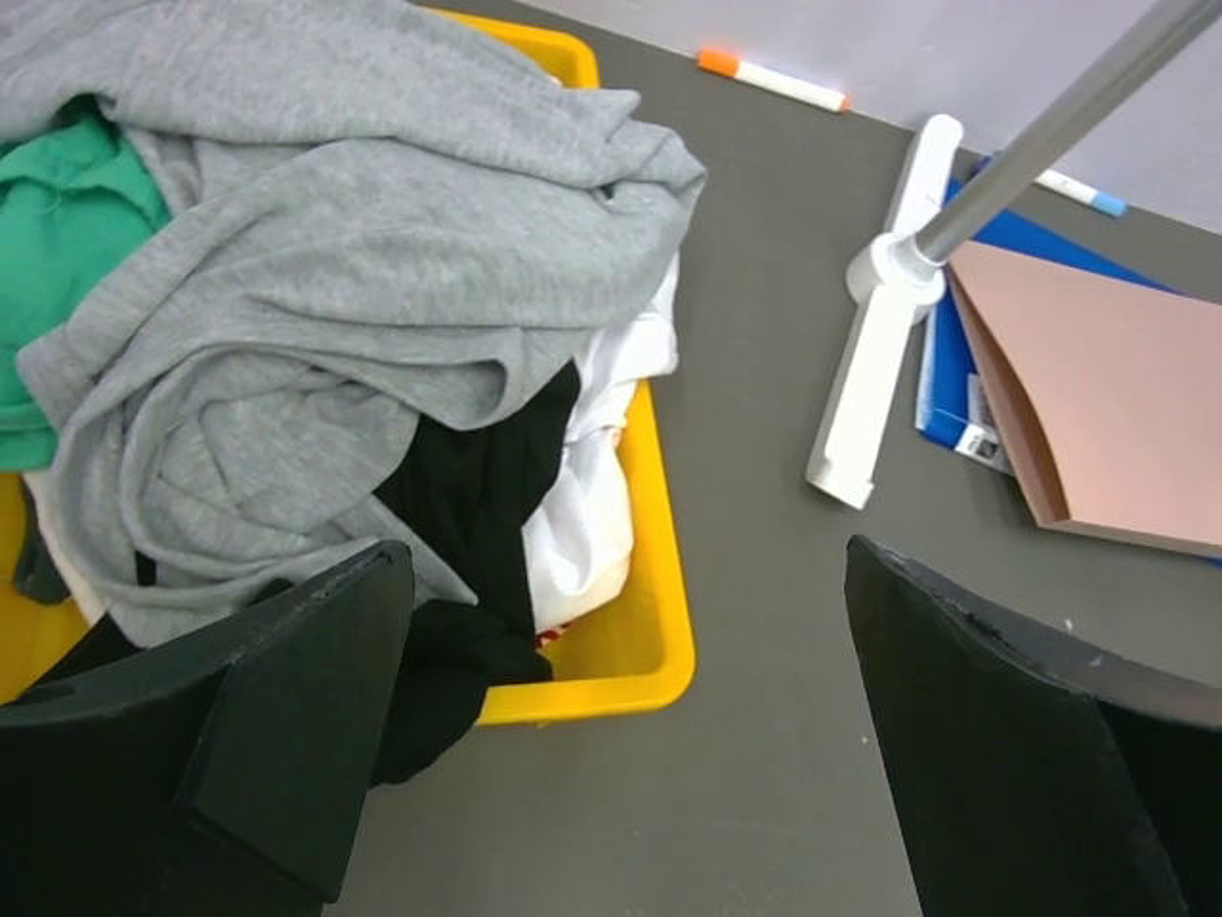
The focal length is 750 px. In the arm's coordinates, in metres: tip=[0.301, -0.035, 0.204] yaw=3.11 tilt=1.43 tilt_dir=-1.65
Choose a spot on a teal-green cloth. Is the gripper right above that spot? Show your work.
Teal-green cloth: at (83, 205)
Where the gripper would land: (518, 702)
Gap right in the image: about -0.154 m
Gap up in the image: about 0.118 m
Image right, in the arm's axes = (cos(yaw), sin(yaw)) = (cos(3.11), sin(3.11)) = (-1.000, 0.032)
Image up, in the arm's axes = (-sin(yaw), cos(yaw)) = (-0.032, -1.000)
Move = gap right * image right + gap up * image up = -0.154 * (-1.000, 0.032) + 0.118 * (-0.032, -1.000) = (0.150, -0.123) m
Goal = tip + move = (0.301, -0.035) + (0.150, -0.123) = (0.451, -0.158) m
Distance to move = sqrt(0.150^2 + (-0.123)^2) = 0.194 m
Lined up (within 0.02 m)? 0.194 >= 0.02, so no
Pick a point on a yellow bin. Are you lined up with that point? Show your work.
Yellow bin: at (625, 660)
Where the gripper would land: (518, 702)
Gap right in the image: about 0.044 m
Gap up in the image: about 0.025 m
Image right, in the arm's axes = (cos(yaw), sin(yaw)) = (cos(3.11), sin(3.11)) = (-1.000, 0.032)
Image up, in the arm's axes = (-sin(yaw), cos(yaw)) = (-0.032, -1.000)
Move = gap right * image right + gap up * image up = 0.044 * (-1.000, 0.032) + 0.025 * (-0.032, -1.000) = (-0.045, -0.024) m
Goal = tip + move = (0.301, -0.035) + (-0.045, -0.024) = (0.256, -0.059) m
Distance to move = sqrt((-0.045)^2 + (-0.024)^2) = 0.051 m
Lined up (within 0.02 m)? 0.051 >= 0.02, so no
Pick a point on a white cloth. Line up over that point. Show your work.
White cloth: at (579, 533)
Where the gripper would land: (518, 702)
Gap right in the image: about 0.019 m
Gap up in the image: about 0.068 m
Image right, in the arm's axes = (cos(yaw), sin(yaw)) = (cos(3.11), sin(3.11)) = (-1.000, 0.032)
Image up, in the arm's axes = (-sin(yaw), cos(yaw)) = (-0.032, -1.000)
Move = gap right * image right + gap up * image up = 0.019 * (-1.000, 0.032) + 0.068 * (-0.032, -1.000) = (-0.021, -0.067) m
Goal = tip + move = (0.301, -0.035) + (-0.021, -0.067) = (0.280, -0.102) m
Distance to move = sqrt((-0.021)^2 + (-0.067)^2) = 0.070 m
Lined up before the move (within 0.02 m)? 0.070 >= 0.02, so no
